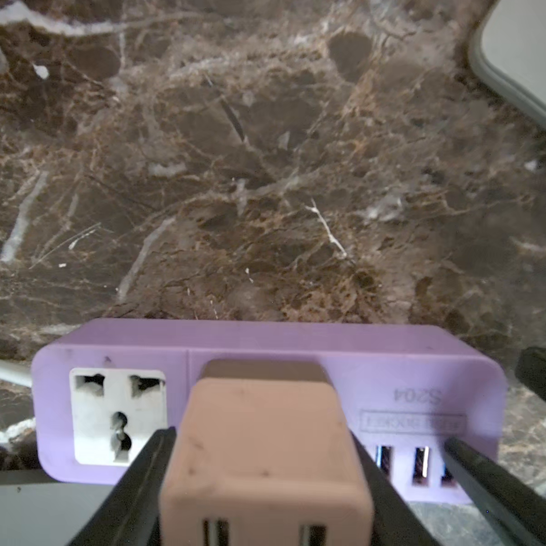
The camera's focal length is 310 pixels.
[request] What's the planar correction from the current tool axis to the lilac strip at <408, 360>?
A) left: 2.0 in; up: 0.8 in
B) right: 2.0 in; down: 0.8 in
C) right: 2.0 in; up: 0.8 in
D) left: 2.0 in; down: 0.8 in
[reply] C
[request] What forward advance puts the fingertips level with the lilac strip at <408, 360>?
[reply] 0.5 in
[request] How far does the charger at <264, 468> sit to either side of the jaws?
[reply] Right: 0.1 in
[request] Depth estimate for the charger at <264, 468>, please.
A) 4.4 in
B) 2.3 in
[reply] B
